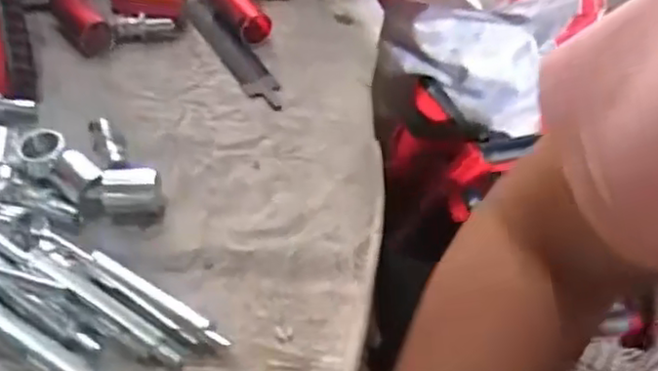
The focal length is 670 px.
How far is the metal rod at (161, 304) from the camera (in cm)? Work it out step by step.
Opposite edges: (92, 251), (227, 346)
Physical size ≈ 9.5 cm
Size in pixels = √((227 - 92)² + (346 - 251)²) = 165 px
Depth = focal length × physical size / size in pixels = 670 × 9.5 / 165 = 38.6 cm
